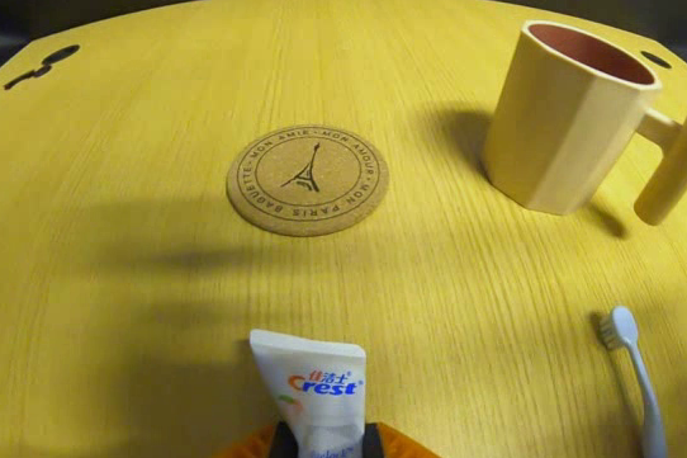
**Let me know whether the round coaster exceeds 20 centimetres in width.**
no

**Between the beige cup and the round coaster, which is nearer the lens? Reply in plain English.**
The beige cup is in front.

